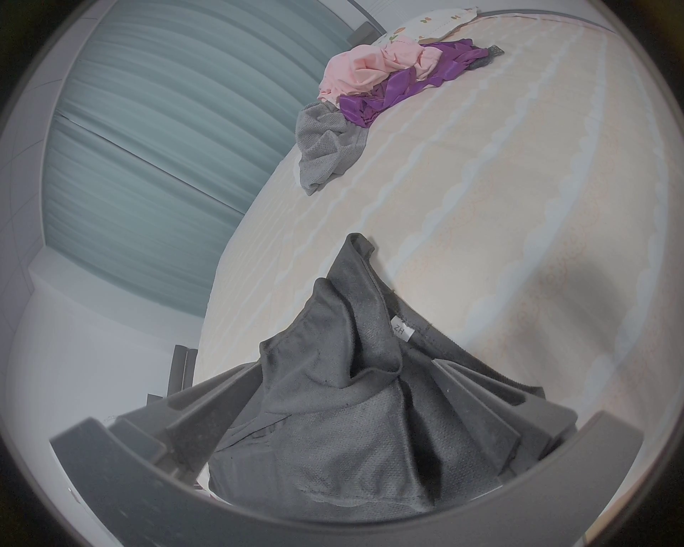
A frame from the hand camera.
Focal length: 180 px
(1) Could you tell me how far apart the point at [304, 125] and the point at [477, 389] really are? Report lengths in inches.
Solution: About 15.7 in.
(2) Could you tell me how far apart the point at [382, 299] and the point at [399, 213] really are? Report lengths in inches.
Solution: About 3.6 in.
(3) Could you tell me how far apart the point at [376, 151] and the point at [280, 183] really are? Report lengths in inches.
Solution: About 20.3 in.
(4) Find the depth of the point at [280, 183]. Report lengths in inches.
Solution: About 25.4 in.
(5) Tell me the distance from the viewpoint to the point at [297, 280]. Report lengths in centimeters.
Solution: About 25.9 cm.
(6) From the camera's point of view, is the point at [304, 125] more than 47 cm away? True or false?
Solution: False.
